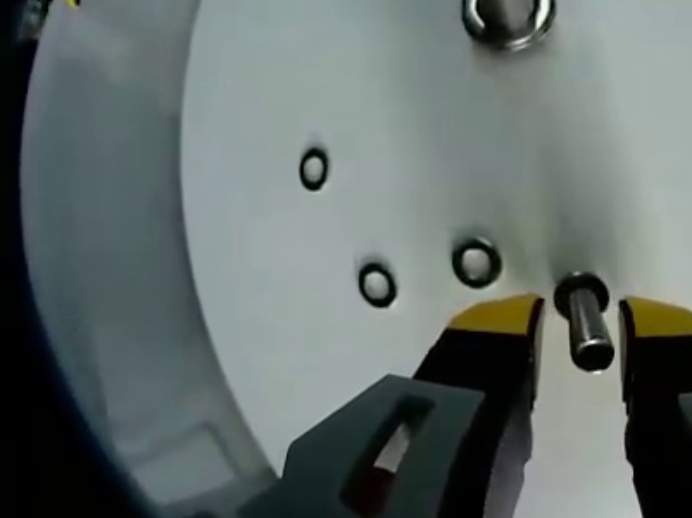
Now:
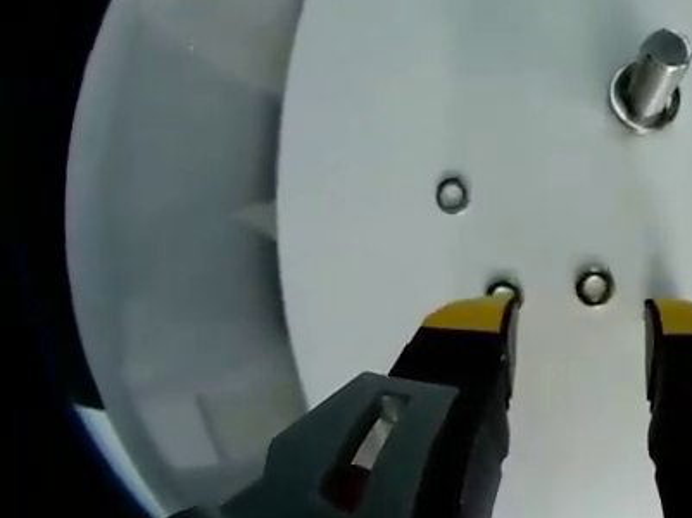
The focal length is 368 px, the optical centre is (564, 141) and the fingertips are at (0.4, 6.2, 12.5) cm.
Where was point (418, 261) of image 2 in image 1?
[294, 251]
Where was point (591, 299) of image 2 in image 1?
[471, 278]
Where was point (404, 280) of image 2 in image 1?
[286, 275]
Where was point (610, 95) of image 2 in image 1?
[466, 14]
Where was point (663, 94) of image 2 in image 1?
out of view
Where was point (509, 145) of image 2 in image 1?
[369, 101]
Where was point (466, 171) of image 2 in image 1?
[326, 140]
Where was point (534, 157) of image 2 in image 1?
[394, 110]
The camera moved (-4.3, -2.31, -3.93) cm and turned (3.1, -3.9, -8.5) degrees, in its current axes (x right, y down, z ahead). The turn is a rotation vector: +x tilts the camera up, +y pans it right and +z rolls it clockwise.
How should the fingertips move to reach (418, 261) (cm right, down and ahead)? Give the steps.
Same point in image 1: (294, 251)
Lens distortion: too large to triangulate
Depth by eye ≈ 17.2 cm
Right of the camera ≈ -7.5 cm
Down from the camera ≈ 6.2 cm
Offset = (right, down, depth) - fingertips = (-7.5, 6.2, 17.2) - (0.4, 6.2, 12.5) = (-7.9, 0.0, 4.7) cm
Between the fingers? no
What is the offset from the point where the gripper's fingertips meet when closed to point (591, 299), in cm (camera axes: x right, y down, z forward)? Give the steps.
Same point in image 1: (471, 278)
Lens distortion: small
With the camera's turn undone = (471, 278) rotated by (-3.1, 3.9, 8.5) degrees = (475, 285)
Shift in x = 475 - 591 = -116 px
Pixels from centre = 475 - 564 = -89 px
Depth = (focal length · move right - pixels from centre · move ahead) / shift = (368 · (-4.3) - (-89) · (-3.93)) / (-116) = (-1582.4 - 349.77) / (-116) = -1932.17 / (-116) = 16.7 cm
Right of the camera ≈ 1.3 cm
Down from the camera ≈ 7.6 cm
Offset = (right, down, depth) - fingertips = (1.3, 7.6, 16.7) - (0.4, 6.2, 12.5) = (0.9, 1.4, 4.2) cm
Between the fingers? no
